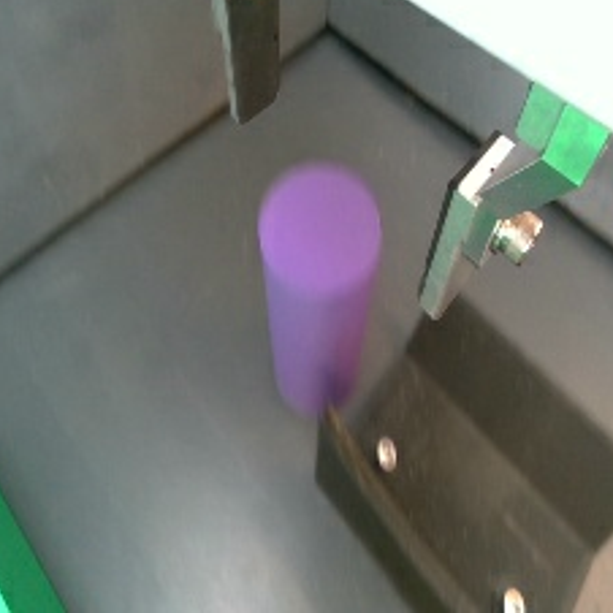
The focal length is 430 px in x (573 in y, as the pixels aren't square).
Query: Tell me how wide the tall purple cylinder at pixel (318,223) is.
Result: Approximately 42 mm
